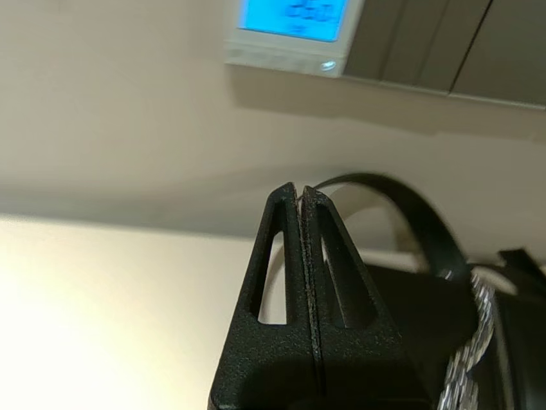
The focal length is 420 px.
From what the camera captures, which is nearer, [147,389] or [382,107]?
[147,389]

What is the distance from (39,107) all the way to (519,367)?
40.8 centimetres

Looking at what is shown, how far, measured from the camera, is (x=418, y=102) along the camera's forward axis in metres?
0.34

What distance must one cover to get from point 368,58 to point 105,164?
242 millimetres

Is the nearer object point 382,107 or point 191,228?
point 382,107

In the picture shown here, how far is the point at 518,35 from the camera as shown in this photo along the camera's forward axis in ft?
0.95

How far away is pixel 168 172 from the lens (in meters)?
0.38

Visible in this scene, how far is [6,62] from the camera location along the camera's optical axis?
0.31 meters

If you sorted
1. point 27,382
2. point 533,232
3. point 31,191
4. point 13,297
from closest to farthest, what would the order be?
point 27,382 → point 13,297 → point 31,191 → point 533,232

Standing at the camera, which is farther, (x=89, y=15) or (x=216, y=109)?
(x=216, y=109)

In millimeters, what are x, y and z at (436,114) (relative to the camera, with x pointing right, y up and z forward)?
(135, 74, 347)

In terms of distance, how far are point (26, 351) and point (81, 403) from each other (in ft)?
0.20

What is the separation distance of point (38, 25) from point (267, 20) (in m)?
0.16

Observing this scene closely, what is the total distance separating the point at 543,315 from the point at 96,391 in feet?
1.09

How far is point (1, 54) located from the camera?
303mm

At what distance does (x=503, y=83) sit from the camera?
313mm

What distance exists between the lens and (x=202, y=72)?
318mm

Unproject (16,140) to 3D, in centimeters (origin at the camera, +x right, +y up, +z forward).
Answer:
(-22.1, 5.5, 35.3)

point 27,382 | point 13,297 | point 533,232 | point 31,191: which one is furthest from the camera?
point 533,232

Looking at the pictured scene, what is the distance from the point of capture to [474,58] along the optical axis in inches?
11.79

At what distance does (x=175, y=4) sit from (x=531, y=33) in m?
0.25

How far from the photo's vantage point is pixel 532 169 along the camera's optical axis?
389 mm

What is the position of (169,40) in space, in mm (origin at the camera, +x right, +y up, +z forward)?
(-75, 118, 301)
